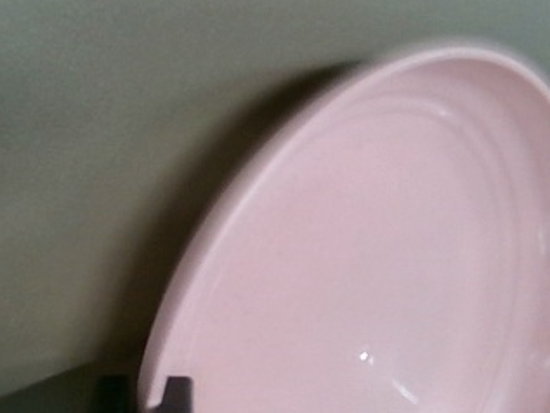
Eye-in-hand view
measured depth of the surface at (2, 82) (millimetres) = 129
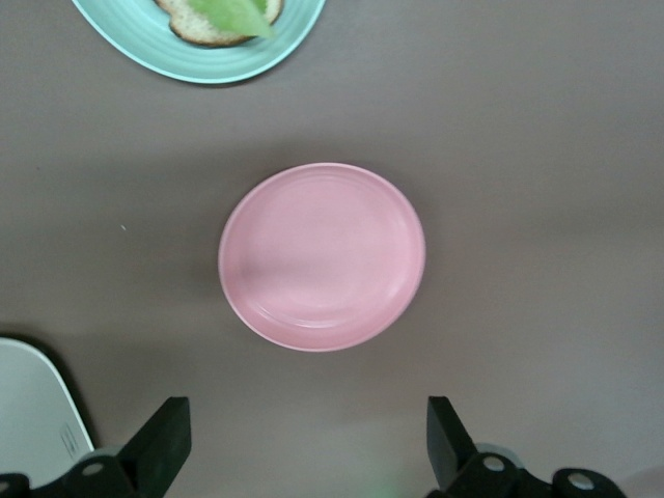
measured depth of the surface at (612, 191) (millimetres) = 436
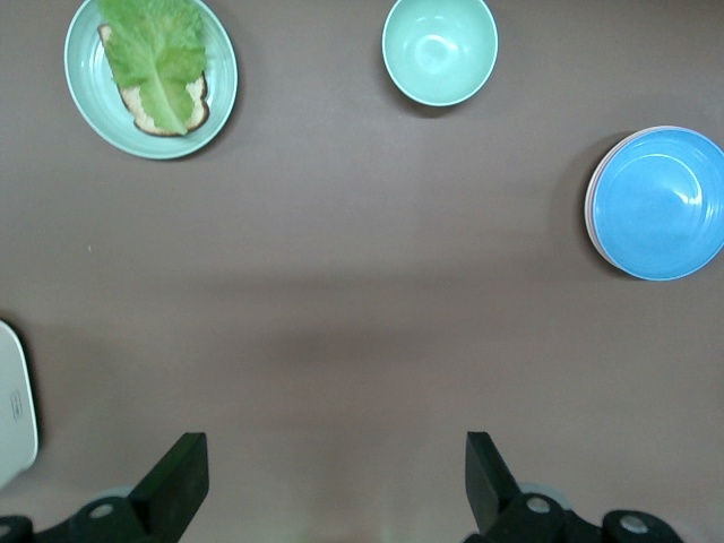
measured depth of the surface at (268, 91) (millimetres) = 549
